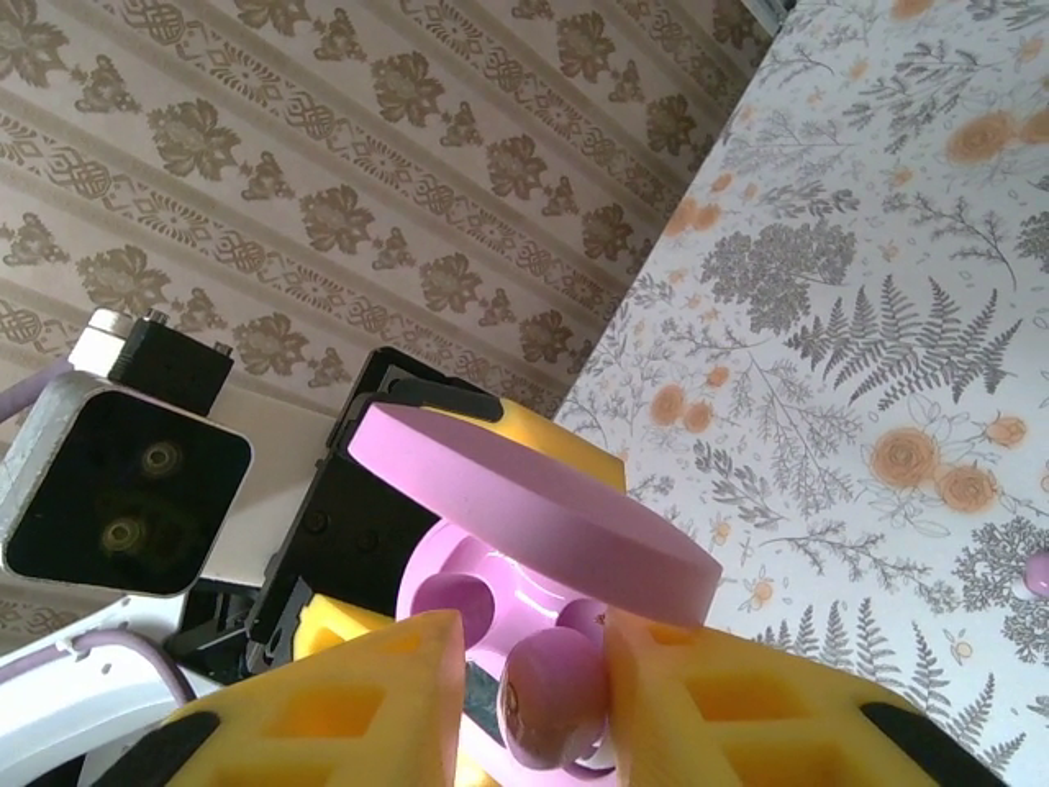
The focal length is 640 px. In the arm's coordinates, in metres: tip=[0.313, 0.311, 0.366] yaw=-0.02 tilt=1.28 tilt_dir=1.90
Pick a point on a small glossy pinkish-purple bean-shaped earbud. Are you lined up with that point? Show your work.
Small glossy pinkish-purple bean-shaped earbud: at (551, 704)
Spot straight below the gripper: (537, 637)
Offset right in the picture ≈ 0.005 m
Offset up in the picture ≈ -0.011 m
Picture right, in the arm's axes = (cos(yaw), sin(yaw)) = (cos(-0.02), sin(-0.02)) = (1.000, -0.020)
Picture up, in the arm's axes = (-sin(yaw), cos(yaw)) = (0.020, 1.000)
Move = offset right × picture right + offset up × picture up = 0.005 × (1.000, -0.020) + (-0.011) × (0.020, 1.000) = (0.005, -0.011) m
Target = tip + move = (0.313, 0.311) + (0.005, -0.011) = (0.318, 0.300) m
Distance to move = √(0.005² + (-0.011)²) = 0.012 m
Lined up (within 0.02 m)? 0.012 < 0.02, so yes
